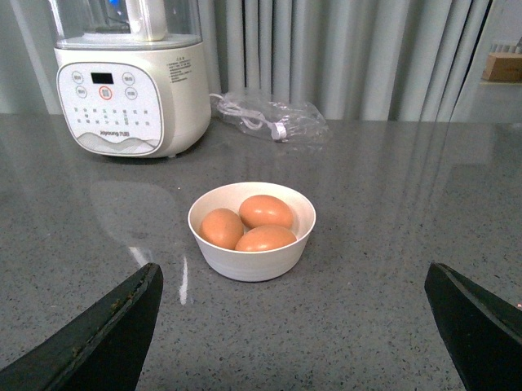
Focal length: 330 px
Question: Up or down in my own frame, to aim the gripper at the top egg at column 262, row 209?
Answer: down

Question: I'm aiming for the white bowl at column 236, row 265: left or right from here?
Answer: left

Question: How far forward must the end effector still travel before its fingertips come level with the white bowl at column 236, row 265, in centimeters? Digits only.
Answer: 13.2

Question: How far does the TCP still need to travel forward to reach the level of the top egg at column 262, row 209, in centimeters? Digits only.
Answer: 20.2

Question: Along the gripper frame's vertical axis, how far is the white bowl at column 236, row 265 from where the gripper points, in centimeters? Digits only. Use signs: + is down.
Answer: 11.4

